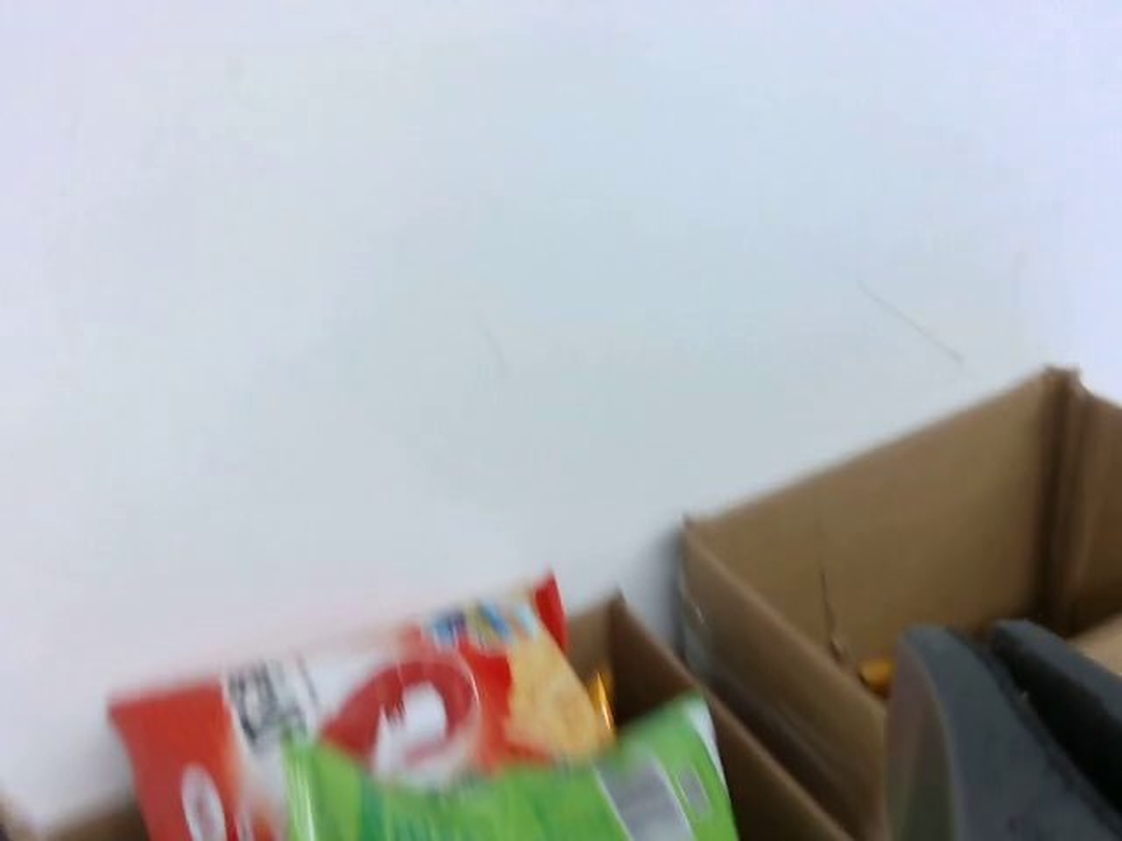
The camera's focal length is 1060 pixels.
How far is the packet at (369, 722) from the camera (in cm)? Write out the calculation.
Actual size: about 18.4 cm
Edges: (137, 788), (568, 666)
Size in pixels = sqrt((568 - 137)^2 + (788 - 666)^2) = 448 px
Distance = focal length * actual size / size in pixels = 1060 * 18.4 / 448 = 43.5 cm
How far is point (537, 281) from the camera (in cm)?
47.1
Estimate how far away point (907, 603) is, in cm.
65.6
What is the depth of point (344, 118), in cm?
39.0
